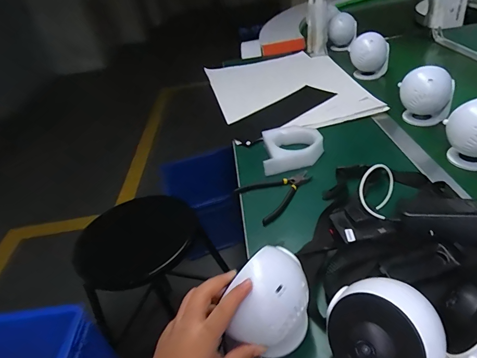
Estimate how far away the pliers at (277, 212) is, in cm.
62.3
